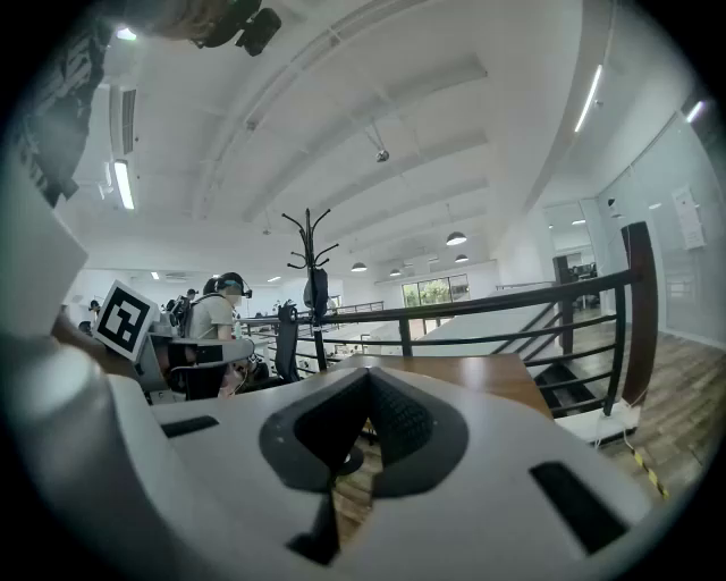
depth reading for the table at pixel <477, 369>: 2 feet
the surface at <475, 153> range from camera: 8 feet
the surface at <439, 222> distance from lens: 17 feet
